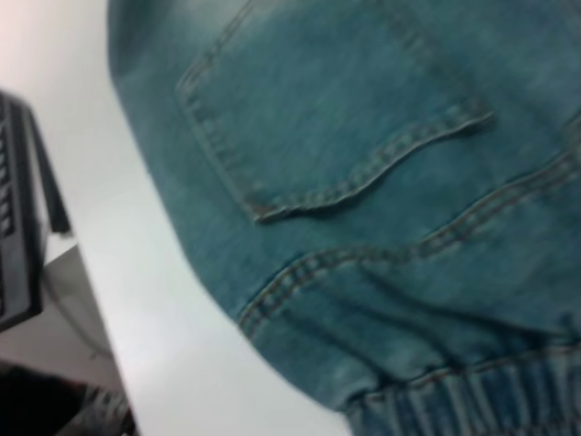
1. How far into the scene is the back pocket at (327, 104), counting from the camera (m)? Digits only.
0.311
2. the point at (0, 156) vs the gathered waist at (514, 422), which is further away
point at (0, 156)
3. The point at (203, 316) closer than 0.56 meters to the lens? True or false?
true
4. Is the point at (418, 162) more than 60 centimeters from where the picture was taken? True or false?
false
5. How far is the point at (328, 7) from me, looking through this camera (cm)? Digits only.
34.1
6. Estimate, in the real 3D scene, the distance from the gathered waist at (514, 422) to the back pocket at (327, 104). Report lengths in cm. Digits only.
16.1
